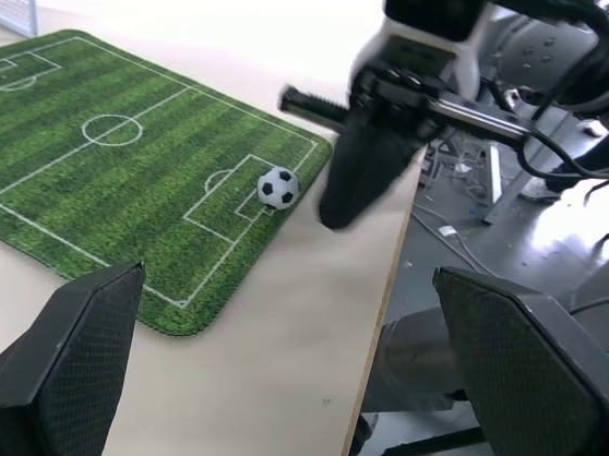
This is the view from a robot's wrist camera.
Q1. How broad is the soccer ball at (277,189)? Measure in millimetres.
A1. 22 mm wide.

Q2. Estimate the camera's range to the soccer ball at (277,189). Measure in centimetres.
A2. It's about 22.2 cm away.

